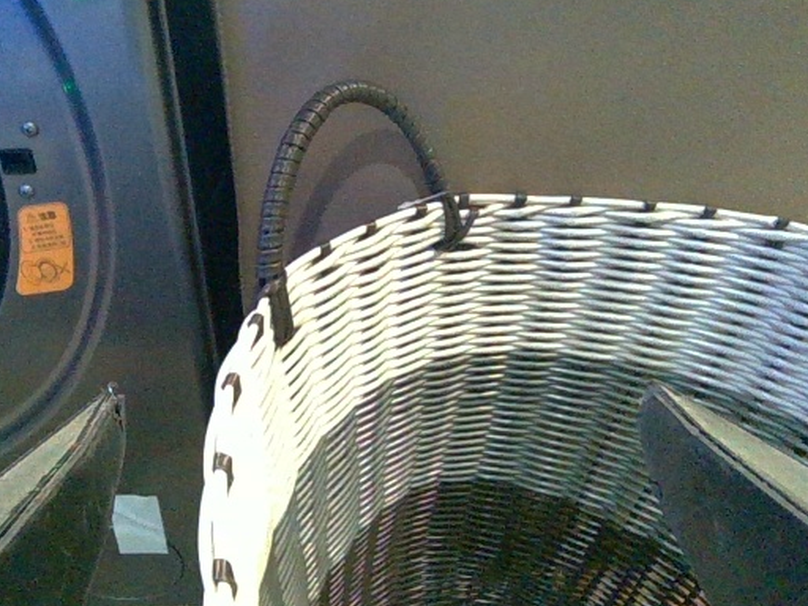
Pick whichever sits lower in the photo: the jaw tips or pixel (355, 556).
In the photo, pixel (355, 556) appears lower than the jaw tips.
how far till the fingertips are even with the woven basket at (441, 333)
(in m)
About 0.260 metres, forward only.
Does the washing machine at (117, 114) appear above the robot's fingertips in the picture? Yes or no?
Yes.
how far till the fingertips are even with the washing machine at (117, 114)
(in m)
About 0.257 metres, forward only.
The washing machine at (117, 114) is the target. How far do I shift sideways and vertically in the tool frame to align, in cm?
To line the gripper up with the washing machine at (117, 114) in its own frame, it should move 11.5 centimetres to the left and 3.1 centimetres down.
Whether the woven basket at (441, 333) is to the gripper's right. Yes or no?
Yes.
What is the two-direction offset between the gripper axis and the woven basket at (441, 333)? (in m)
Aligning the claw with the woven basket at (441, 333) in gripper coordinates takes 0.074 metres to the right and 0.179 metres down.
